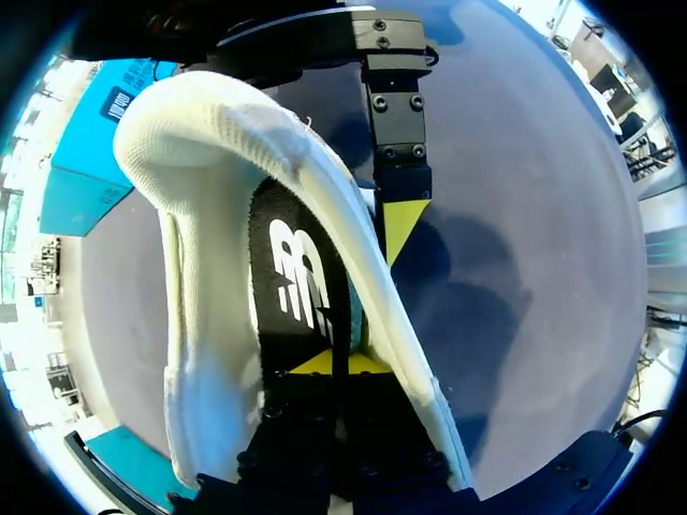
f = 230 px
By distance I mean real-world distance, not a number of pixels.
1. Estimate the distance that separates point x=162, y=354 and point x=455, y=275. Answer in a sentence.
It's about 0.271 m.
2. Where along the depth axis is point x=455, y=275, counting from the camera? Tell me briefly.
Roughly 0.124 m.
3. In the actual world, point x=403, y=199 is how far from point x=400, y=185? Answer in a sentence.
It's about 0.006 m.
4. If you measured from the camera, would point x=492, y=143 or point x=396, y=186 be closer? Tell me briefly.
point x=396, y=186
